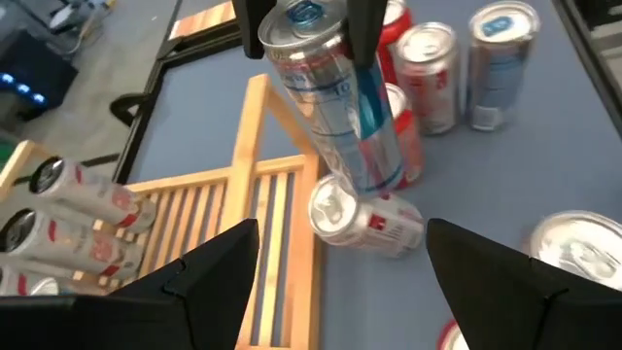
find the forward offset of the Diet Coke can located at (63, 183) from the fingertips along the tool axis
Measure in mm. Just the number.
263

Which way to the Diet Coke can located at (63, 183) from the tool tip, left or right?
left

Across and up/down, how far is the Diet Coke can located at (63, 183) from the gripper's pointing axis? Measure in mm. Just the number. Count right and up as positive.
(-322, -82)

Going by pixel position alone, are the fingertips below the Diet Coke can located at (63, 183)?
yes

